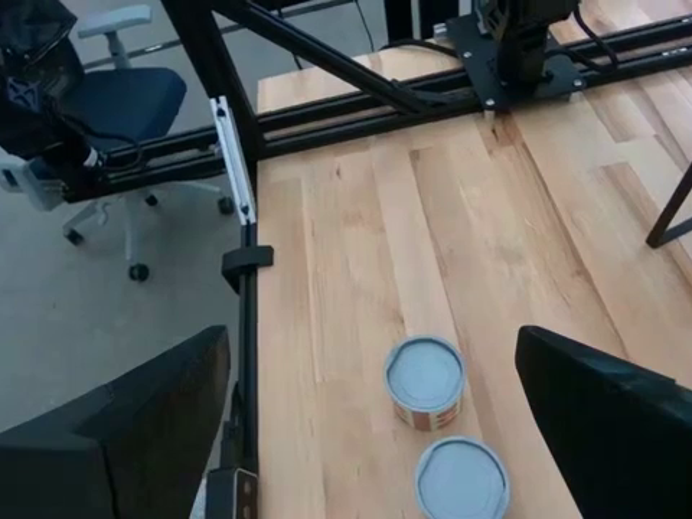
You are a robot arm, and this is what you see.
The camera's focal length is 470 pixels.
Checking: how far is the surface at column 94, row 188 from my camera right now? around 25.5 inches
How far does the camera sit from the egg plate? not in frame
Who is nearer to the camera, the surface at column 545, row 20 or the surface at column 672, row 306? the surface at column 672, row 306
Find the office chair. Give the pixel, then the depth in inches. column 126, row 100, 60.3 inches
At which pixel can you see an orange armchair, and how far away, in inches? not in this picture
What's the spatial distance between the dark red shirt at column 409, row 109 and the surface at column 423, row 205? not visible
